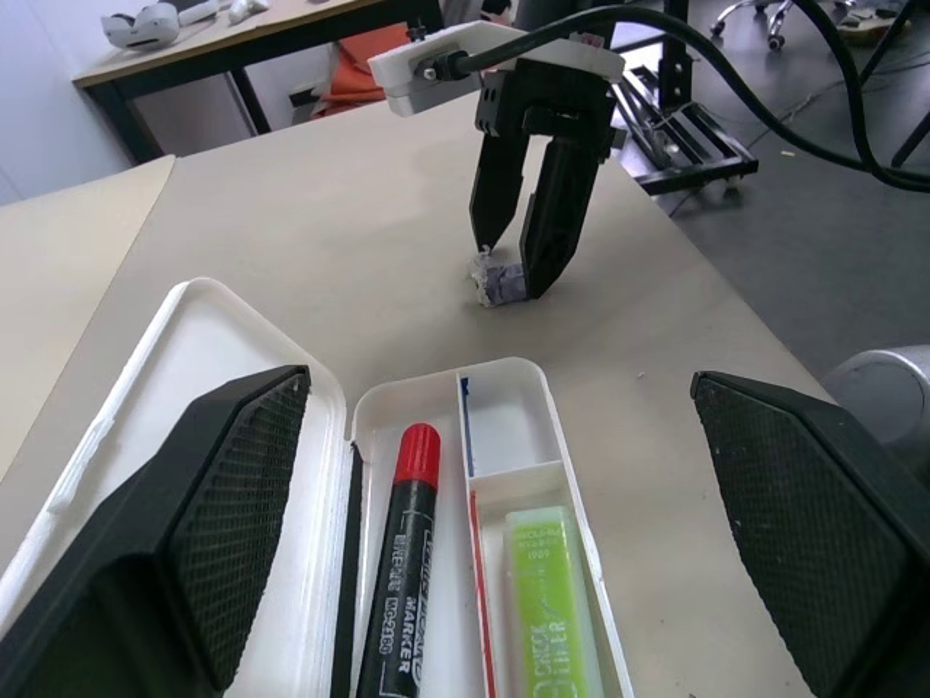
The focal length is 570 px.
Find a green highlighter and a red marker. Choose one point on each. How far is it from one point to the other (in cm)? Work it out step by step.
Green highlighter: pixel (554, 633), depth ≈ 16.3 cm
Red marker: pixel (393, 660), depth ≈ 16.7 cm
Gap in the image plane ≈ 4.8 cm
Depth gap = 16.7 - 16.3 = 0.4 cm
Distance = sqrt(gap in the image plane^2 + depth gap^2) = sqrt(4.8^2 + 0.4^2) = 4.8 cm
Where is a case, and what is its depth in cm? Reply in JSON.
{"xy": [234, 338], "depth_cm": 20.7}
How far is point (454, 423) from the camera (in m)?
0.248
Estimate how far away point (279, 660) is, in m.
0.168
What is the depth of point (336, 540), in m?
0.206
